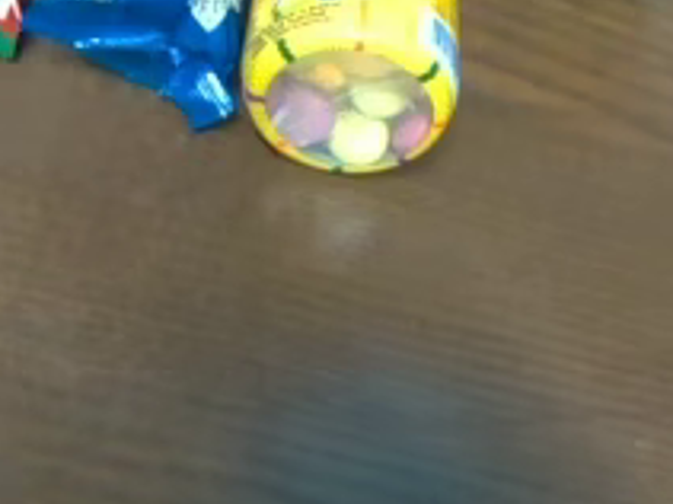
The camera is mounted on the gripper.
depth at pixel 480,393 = 26 cm
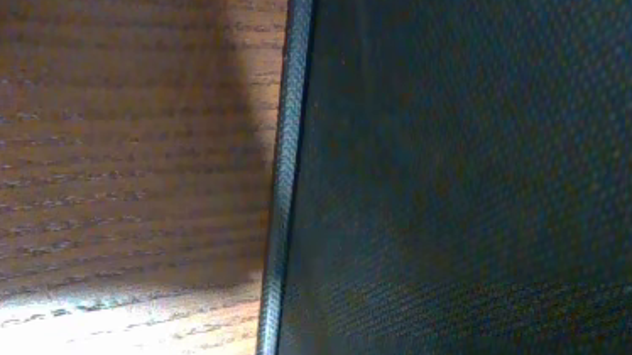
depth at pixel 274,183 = 10 cm
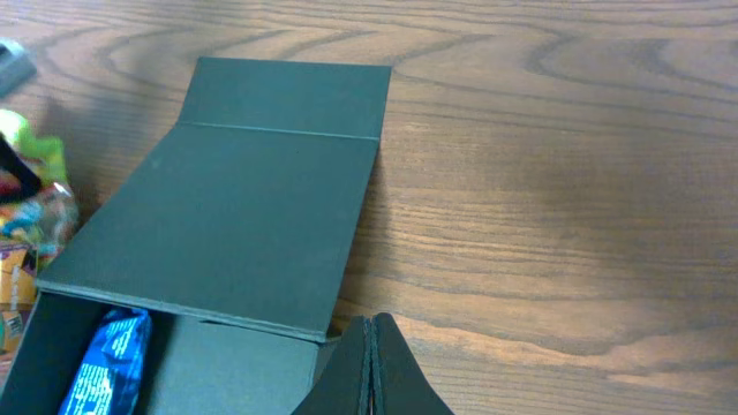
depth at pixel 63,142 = 37 cm
